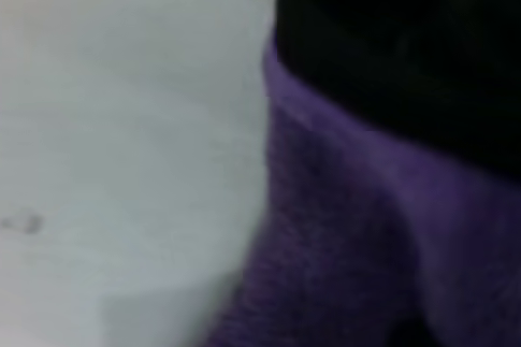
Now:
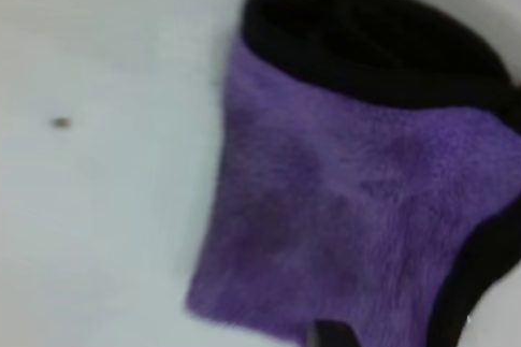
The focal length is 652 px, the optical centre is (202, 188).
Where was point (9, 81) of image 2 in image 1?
out of view
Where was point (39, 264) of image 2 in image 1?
out of view
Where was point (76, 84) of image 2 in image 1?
out of view
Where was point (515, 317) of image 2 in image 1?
out of view
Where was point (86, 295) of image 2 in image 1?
out of view
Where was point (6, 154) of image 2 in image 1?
out of view
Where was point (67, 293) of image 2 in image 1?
out of view
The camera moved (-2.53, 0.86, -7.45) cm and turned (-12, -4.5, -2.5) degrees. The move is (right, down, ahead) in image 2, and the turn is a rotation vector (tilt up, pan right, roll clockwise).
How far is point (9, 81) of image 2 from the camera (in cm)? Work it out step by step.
Match in image 1: out of view, so can't triangulate
Estimated depth ≈ 21.2 cm
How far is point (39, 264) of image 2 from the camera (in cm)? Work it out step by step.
Match in image 1: out of view, so can't triangulate
Estimated depth ≈ 25.3 cm
